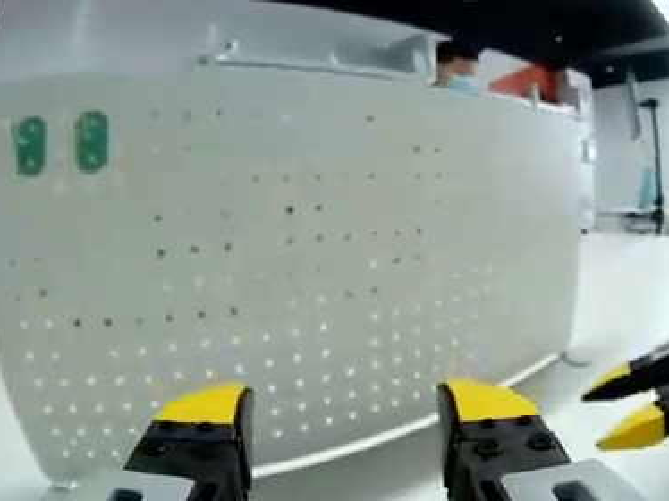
(1) What's the spatial distance between point (637,303) and the white pegboard plate at (299,254)?
Solution: 30.9 inches
(2) In this picture, how far from the camera is the white pegboard plate at (299,254)?
Solution: 12.2 inches
(3) Depth reading at point (263,310)?
Solution: 11.9 inches
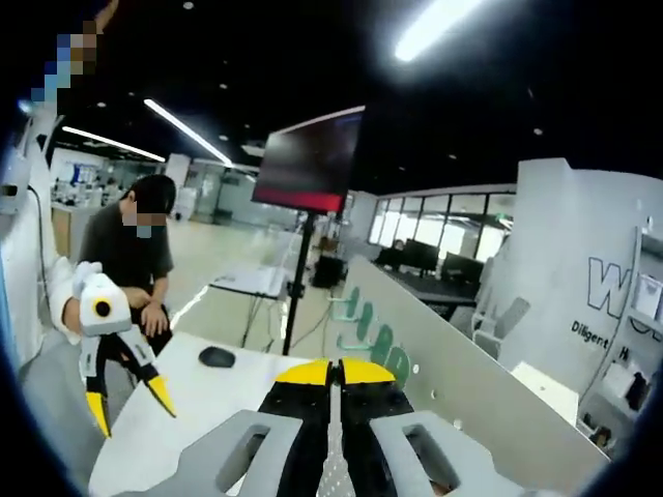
(4) What's the spatial distance between point (476,218) and point (510,321)?
Solution: 93.4 inches
(5) In this picture, how far from the camera is the green hooks at (364,322)?
Solution: 9.0 inches
(6) Depth reading at point (371,250)?
Solution: 193.3 inches
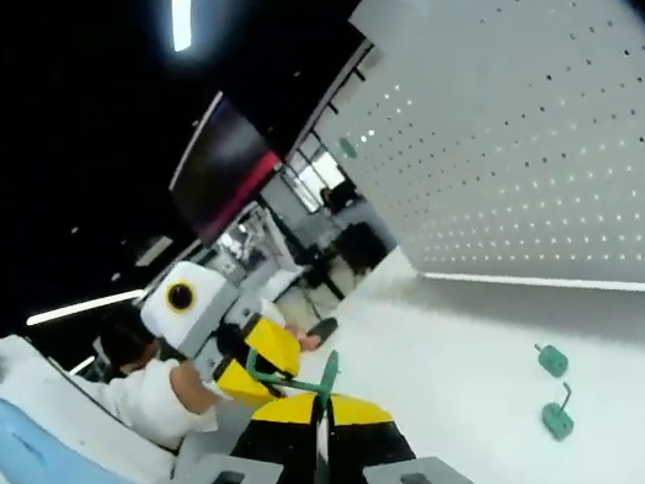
(7) What's the spatial distance between point (353,202) and the white table at (453,362)?
Solution: 103.5 inches
(8) In this picture, how far from the camera is the white table at (453,362)?
Solution: 11.5 inches
(9) Depth reading at point (186,248)?
Solution: 217.2 inches
